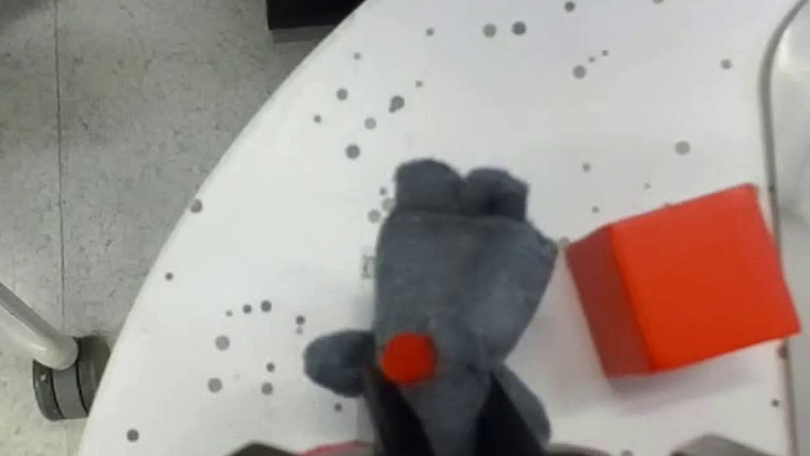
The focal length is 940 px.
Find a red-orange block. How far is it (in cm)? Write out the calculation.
Location: (697, 281)
Endpoints: (584, 314), (778, 256)
Span in pixels = √((778 − 584)² + (314 − 256)²) = 202 px
Physical span ≈ 3.7 cm
Distance = focal length × physical span ÷ span in pixels = 940 × 3.7 ÷ 202 = 17.2 cm
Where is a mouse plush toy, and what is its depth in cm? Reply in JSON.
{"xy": [455, 265], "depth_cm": 16.2}
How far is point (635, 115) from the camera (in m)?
0.202
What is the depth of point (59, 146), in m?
0.781
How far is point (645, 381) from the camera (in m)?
0.196
